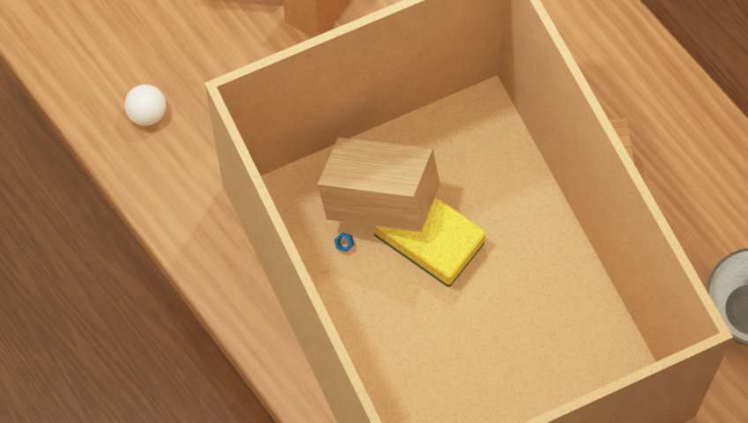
Determine the distance from the block at pixel x=379, y=184 to point x=177, y=198. Report lengths in m. Tell me briefly.
Answer: approx 0.22 meters
How far back from the lens is point x=177, y=198? Report lengths in m. Answer in a sentence.
Answer: The depth is 1.97 meters.
Judging from the image, how far is the sponge at pixel x=437, y=242 from the nut at pixel x=340, y=245? Report lengths in m. Tell me briefly.
Answer: Approximately 0.10 meters.
Let me check the distance from point x=370, y=274 to the ball at pixel x=145, y=105. Report lengths in m. Tell me briefly.
Answer: About 0.27 meters apart.
The sponge at pixel x=437, y=242 — depth? Report lengths in m. Tell me briefly.
Answer: Around 1.92 meters.
What depth does the camera see the ball at pixel x=145, y=105 at? Report lengths in m. Tell me briefly.
Answer: Somewhere near 1.97 meters.
How far away does point x=401, y=300 sit from the point where this was shot? Report lengths in m. Tell me briefly.
Answer: Around 1.93 meters.
